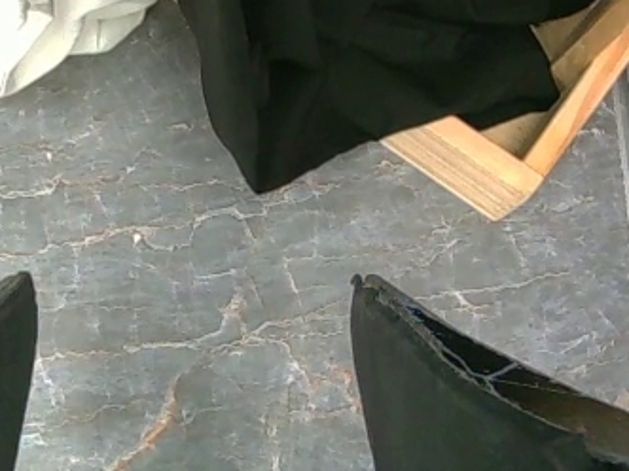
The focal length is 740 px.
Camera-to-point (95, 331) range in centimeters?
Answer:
about 43.1 cm
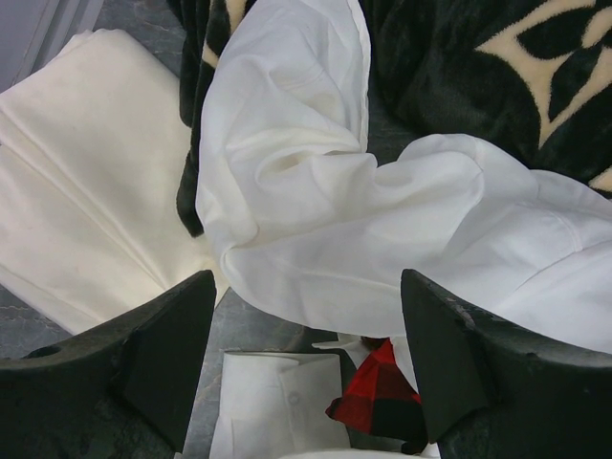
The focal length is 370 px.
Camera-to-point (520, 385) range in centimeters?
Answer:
about 6.4 cm
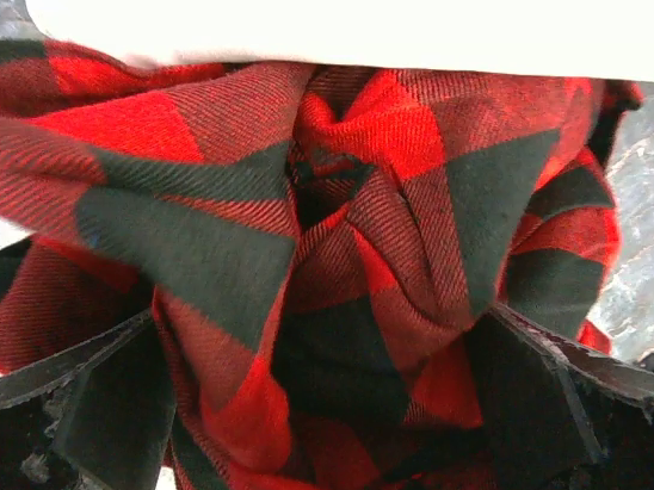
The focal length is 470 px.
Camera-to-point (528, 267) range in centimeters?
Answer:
about 15.6 cm
